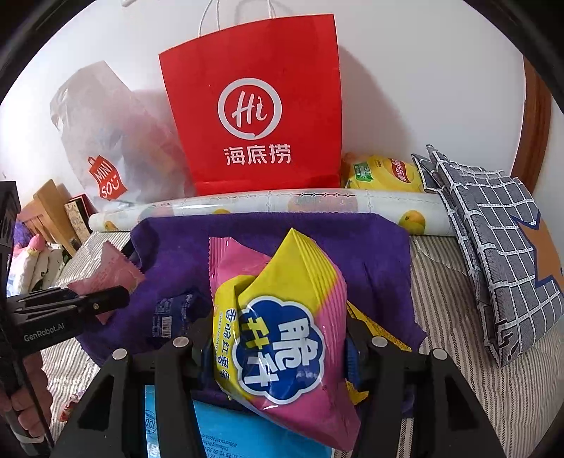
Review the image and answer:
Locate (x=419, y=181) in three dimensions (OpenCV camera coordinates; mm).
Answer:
(233, -103, 293)

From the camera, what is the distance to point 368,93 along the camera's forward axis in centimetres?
26.8

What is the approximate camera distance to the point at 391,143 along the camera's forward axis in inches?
12.61

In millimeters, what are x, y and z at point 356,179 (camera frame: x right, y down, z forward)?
(112, -94, 288)

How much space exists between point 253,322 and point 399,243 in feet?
0.654

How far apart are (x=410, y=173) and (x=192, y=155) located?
1.147ft

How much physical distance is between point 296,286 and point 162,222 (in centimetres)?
27.3

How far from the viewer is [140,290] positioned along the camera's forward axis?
0.229 metres

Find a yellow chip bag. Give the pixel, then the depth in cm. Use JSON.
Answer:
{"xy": [384, 173], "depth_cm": 29.7}

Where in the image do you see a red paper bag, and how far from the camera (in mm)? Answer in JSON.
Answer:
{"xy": [254, 106], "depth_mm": 224}

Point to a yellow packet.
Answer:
[374, 328]

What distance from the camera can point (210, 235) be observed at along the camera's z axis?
0.910 feet

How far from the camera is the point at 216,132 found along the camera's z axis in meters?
0.258

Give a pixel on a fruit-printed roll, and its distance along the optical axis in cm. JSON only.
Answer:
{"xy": [282, 206], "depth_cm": 25.8}

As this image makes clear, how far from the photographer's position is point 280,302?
0.259ft

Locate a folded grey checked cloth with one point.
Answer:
[494, 247]

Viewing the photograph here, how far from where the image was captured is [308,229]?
0.832 feet

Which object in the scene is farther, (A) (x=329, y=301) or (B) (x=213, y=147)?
(B) (x=213, y=147)

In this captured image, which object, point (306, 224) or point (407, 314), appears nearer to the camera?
point (407, 314)

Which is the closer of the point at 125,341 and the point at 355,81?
the point at 125,341

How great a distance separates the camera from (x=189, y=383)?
0.204 feet

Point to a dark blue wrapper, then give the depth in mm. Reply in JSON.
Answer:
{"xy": [169, 317], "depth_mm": 180}

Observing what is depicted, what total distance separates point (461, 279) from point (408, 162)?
9.18 inches
